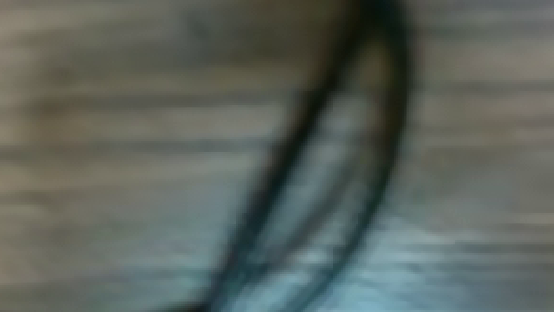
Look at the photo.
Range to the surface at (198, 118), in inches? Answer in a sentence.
The range from the camera to the surface at (198, 118) is 4.8 inches.
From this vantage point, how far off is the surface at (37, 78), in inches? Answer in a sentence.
The camera sees the surface at (37, 78) at a depth of 4.7 inches.
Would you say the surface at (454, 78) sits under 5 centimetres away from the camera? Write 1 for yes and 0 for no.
0
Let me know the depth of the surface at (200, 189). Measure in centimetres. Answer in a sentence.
The z-distance from the camera to the surface at (200, 189) is 12.8 centimetres.
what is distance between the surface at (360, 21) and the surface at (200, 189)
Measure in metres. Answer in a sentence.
The surface at (200, 189) lies at a distance from the surface at (360, 21) of about 0.046 metres.
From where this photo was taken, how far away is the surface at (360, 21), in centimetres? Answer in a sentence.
The surface at (360, 21) lies at roughly 11.7 centimetres from the camera.
